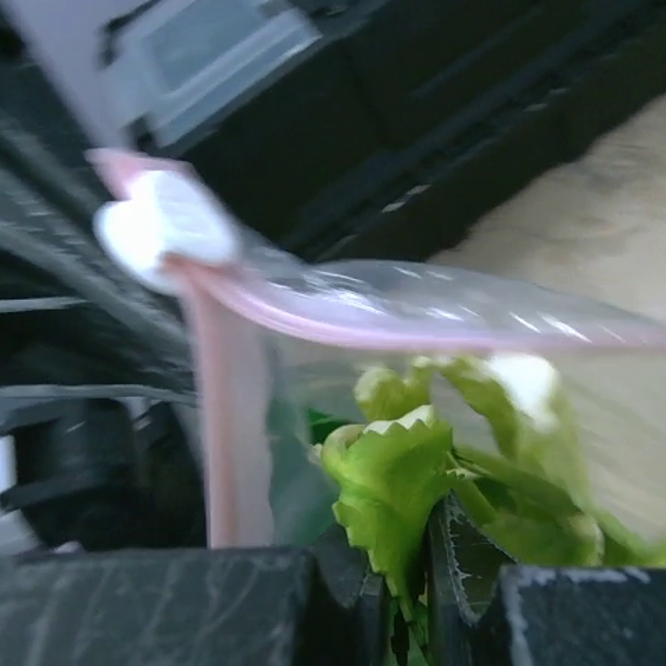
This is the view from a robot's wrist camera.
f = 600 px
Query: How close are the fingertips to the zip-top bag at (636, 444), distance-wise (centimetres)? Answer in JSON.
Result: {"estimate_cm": 26.1}
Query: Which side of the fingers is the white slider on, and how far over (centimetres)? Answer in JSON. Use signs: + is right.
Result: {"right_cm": -3.2}
